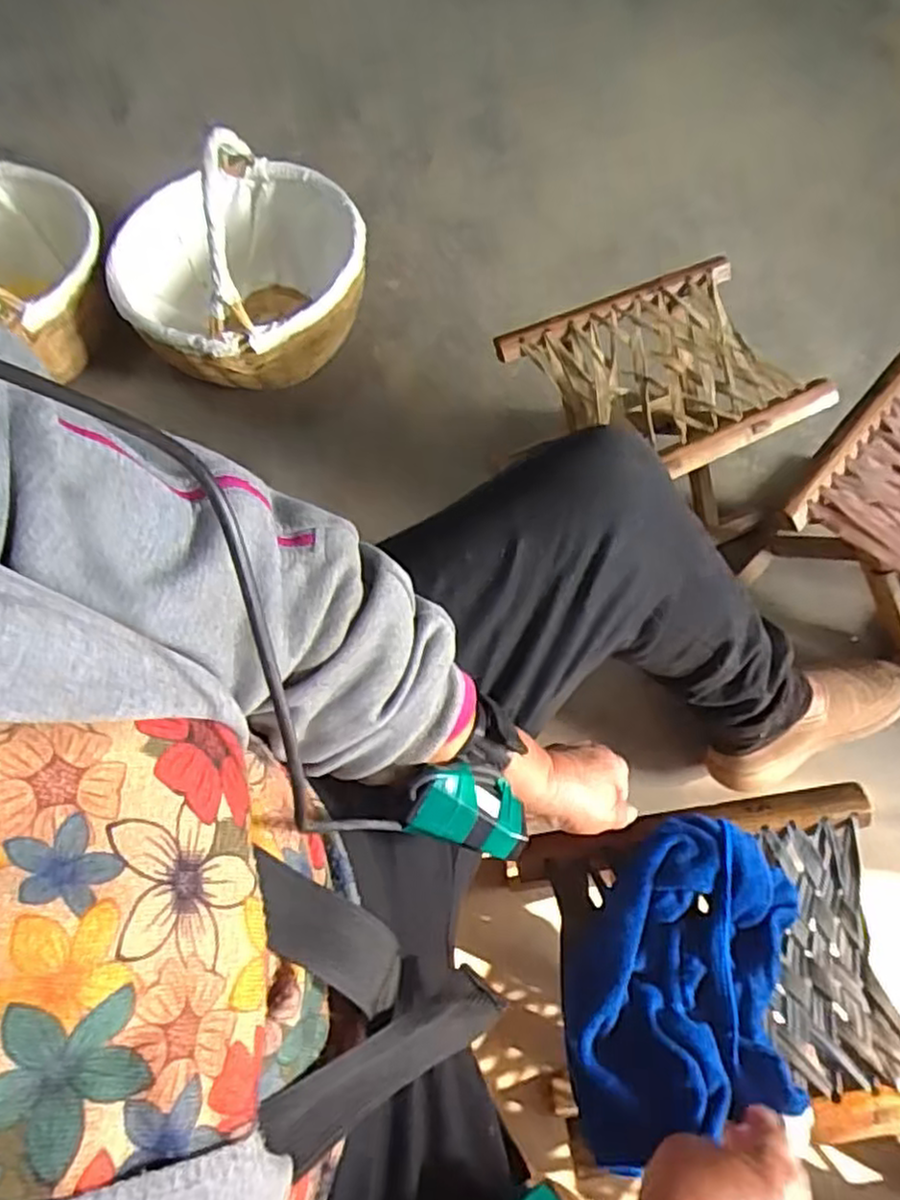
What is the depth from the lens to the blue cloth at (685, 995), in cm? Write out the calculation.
Opposite edges: (685, 819), (685, 1135)
Real size across the line of sight ≈ 21.5 cm
Size in pixels = 1135 − 819 = 316 px
Focal length ≈ 730 px
Distance from the camera = focal length × real size ÷ size in pixels = 730 × 21.5 ÷ 316 = 49.7 cm
